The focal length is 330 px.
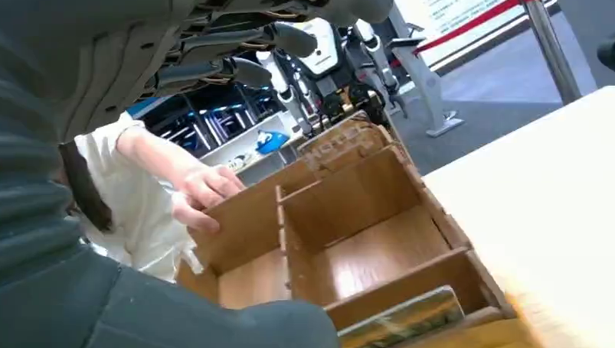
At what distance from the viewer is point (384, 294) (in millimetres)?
157

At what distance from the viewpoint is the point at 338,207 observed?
0.251 metres

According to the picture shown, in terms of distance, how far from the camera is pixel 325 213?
25.3 centimetres

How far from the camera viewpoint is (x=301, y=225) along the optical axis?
10.06 inches

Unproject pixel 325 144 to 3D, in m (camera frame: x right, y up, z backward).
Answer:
(0.012, 0.020, -0.228)

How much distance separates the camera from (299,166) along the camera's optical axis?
0.271 metres

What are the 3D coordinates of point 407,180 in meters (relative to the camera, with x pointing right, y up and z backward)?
(0.072, -0.005, -0.240)

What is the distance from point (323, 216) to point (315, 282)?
4.9cm

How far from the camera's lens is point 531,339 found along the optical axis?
0.127m

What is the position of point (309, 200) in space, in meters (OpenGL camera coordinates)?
(0.002, -0.019, -0.250)

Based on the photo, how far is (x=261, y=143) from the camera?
275.5 cm

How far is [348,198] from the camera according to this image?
248 millimetres

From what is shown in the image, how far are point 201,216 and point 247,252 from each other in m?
0.051

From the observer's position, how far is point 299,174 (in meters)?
0.272

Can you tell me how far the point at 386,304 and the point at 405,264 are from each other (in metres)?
0.058
